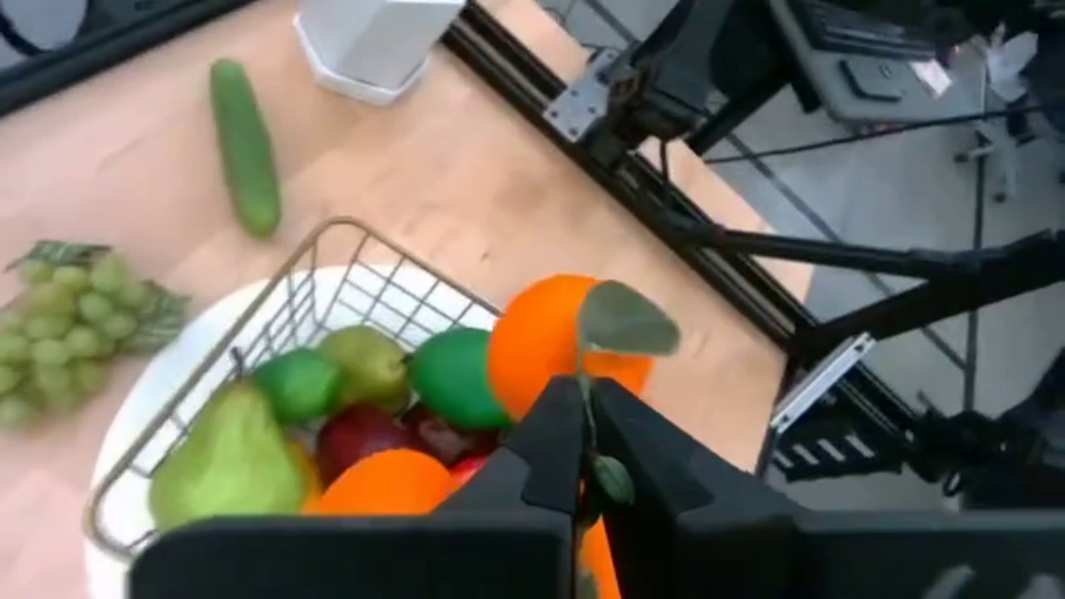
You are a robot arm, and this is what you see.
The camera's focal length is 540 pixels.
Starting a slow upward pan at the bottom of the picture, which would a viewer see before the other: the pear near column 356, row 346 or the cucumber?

The pear

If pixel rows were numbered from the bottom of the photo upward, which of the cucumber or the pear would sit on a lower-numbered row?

The pear

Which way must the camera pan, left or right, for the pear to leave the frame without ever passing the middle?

Right

